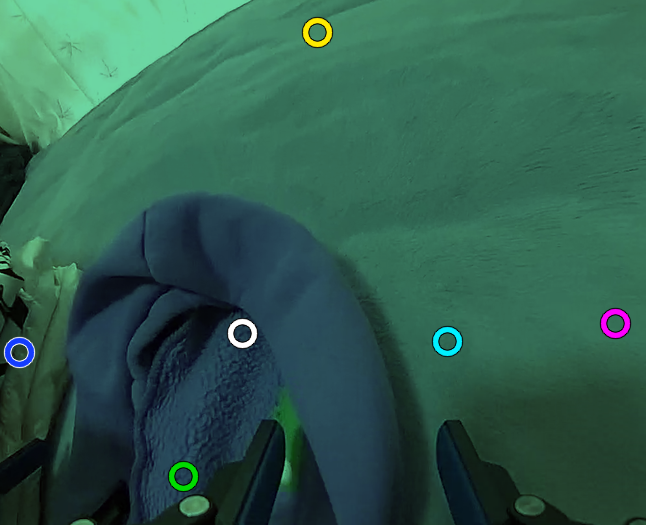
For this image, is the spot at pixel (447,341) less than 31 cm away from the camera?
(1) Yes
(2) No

1

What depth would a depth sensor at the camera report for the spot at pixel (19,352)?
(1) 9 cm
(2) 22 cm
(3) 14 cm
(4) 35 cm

2

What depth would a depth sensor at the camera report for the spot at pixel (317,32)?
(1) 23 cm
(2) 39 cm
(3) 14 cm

2

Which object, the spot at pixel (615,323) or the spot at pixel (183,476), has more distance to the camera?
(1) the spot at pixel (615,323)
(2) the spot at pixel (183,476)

2

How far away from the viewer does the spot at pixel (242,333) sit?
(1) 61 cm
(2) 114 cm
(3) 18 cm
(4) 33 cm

3

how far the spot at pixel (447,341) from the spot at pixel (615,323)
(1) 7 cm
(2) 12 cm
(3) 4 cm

1

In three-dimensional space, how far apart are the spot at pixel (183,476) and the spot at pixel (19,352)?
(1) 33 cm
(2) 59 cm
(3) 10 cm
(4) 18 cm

4

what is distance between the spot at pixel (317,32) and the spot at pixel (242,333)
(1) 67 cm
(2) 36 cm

2

